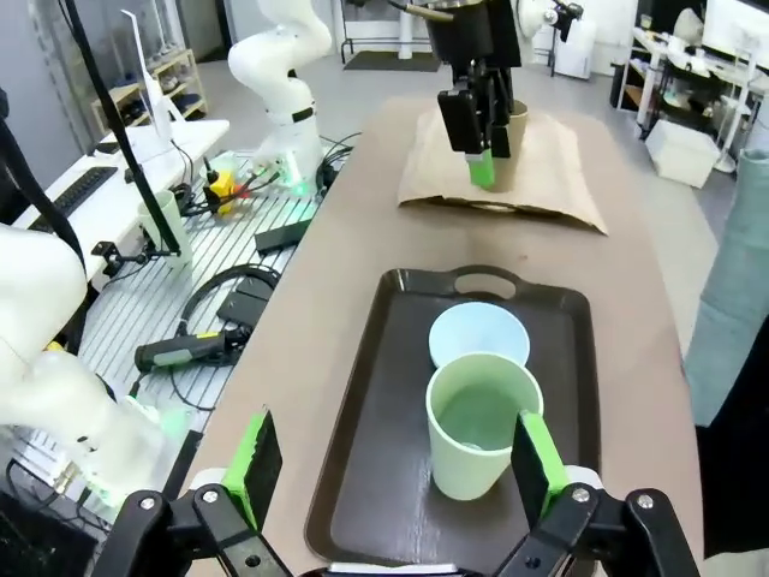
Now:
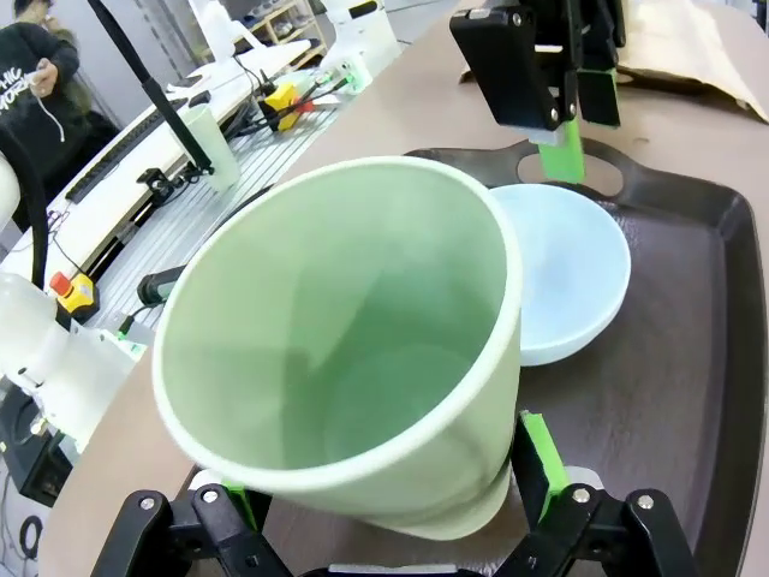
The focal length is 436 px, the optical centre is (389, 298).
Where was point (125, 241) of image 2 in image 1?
[85, 309]
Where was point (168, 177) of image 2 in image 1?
[120, 250]
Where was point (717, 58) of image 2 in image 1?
[576, 183]
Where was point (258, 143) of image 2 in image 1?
[201, 224]
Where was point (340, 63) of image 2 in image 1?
[274, 158]
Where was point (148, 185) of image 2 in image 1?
[105, 258]
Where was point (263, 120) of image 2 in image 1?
[205, 204]
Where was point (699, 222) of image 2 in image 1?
[558, 312]
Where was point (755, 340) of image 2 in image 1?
[590, 372]
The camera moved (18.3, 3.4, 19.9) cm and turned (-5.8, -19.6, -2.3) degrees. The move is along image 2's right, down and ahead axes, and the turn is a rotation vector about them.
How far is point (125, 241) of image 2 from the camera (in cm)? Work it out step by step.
In image 1: (85, 309)
Lens distortion: too large to triangulate
Depth by eye ≈ 80.6 cm
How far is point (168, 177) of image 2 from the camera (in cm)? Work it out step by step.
In image 1: (120, 250)
Lens distortion: too large to triangulate
Depth by eye ≈ 84.9 cm
